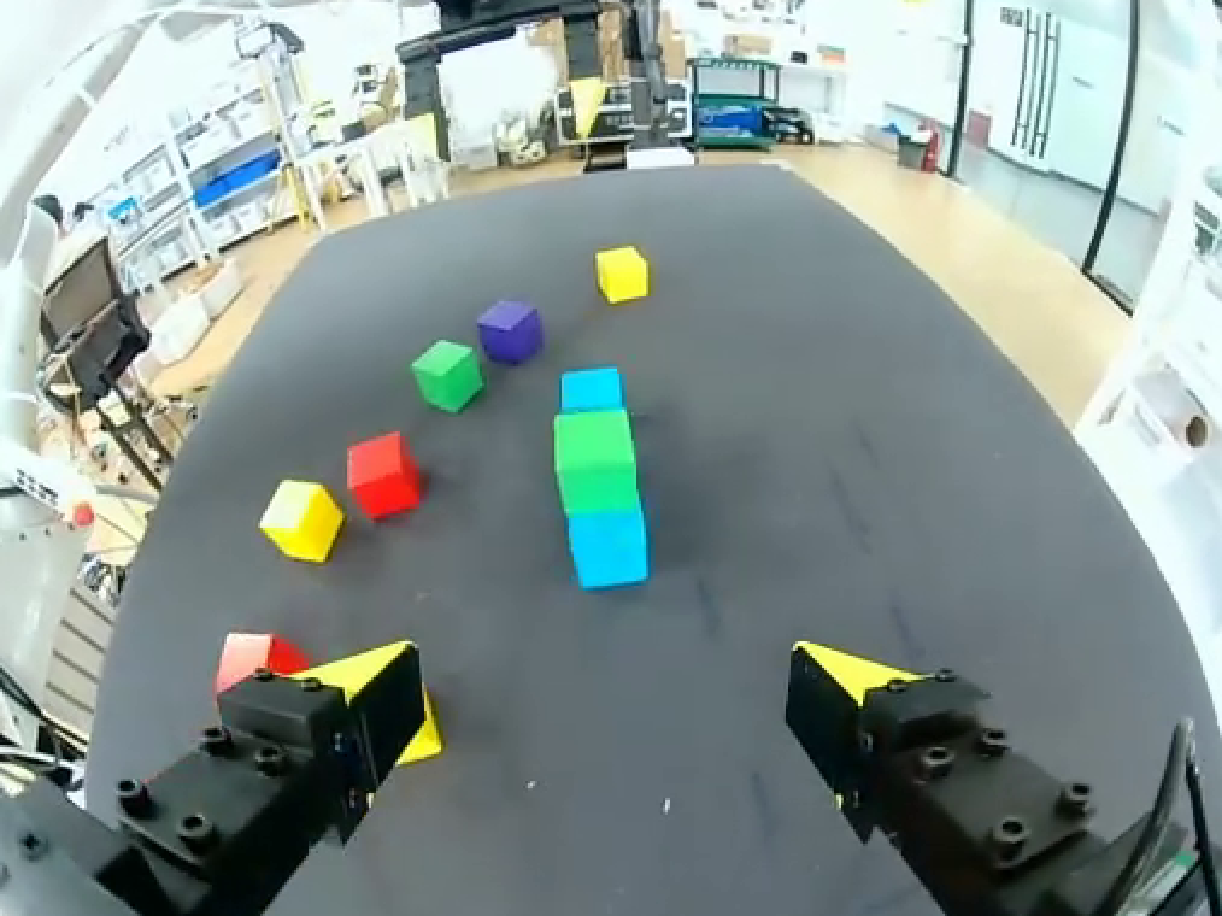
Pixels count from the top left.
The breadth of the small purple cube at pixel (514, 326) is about 40 mm.
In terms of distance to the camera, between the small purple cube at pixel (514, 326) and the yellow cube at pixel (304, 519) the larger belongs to the small purple cube.
